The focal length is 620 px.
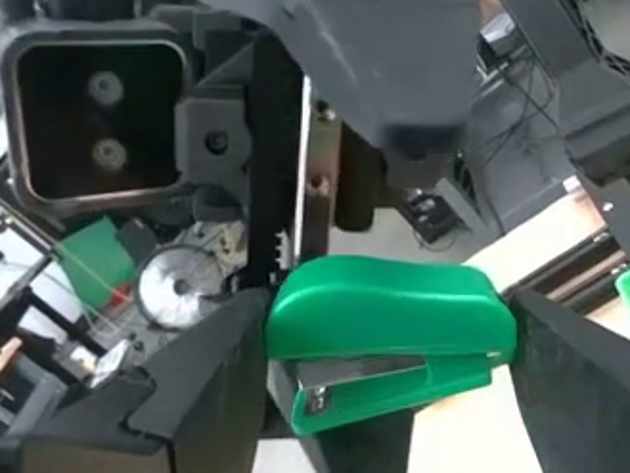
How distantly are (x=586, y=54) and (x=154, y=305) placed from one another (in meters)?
3.449

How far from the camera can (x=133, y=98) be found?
0.158 meters

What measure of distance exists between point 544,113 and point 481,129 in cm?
35.3

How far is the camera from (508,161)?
2.355 meters

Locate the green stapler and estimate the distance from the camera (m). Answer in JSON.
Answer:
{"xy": [389, 343], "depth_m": 0.092}

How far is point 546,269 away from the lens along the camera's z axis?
61.0 centimetres

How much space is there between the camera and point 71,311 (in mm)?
4531

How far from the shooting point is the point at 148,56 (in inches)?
6.11

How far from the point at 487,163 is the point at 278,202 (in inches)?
95.49

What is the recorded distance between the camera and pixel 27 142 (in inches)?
5.98

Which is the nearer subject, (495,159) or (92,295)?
(495,159)

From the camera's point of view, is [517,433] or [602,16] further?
[602,16]

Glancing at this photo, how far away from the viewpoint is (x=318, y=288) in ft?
0.301

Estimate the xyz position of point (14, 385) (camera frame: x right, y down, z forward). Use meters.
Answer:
(-1.648, 0.817, 3.488)

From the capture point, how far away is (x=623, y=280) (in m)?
0.469

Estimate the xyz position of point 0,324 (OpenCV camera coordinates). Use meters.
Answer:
(-1.848, 0.516, 3.731)

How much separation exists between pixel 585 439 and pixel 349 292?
0.120ft

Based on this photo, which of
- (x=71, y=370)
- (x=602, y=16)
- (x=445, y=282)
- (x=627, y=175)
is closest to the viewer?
(x=445, y=282)
